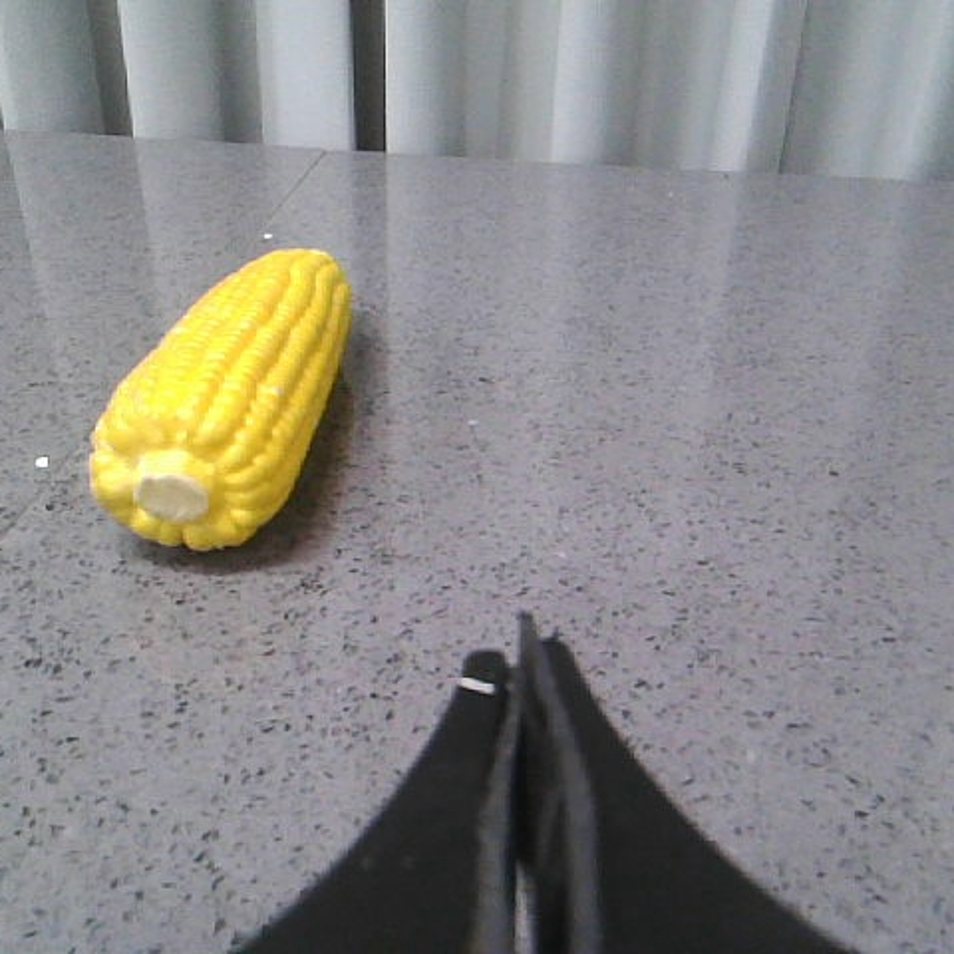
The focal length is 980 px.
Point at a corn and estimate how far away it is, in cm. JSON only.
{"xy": [203, 432], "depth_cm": 23.5}
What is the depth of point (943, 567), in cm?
27.0
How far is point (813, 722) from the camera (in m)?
0.215
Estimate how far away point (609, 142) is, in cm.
70.0
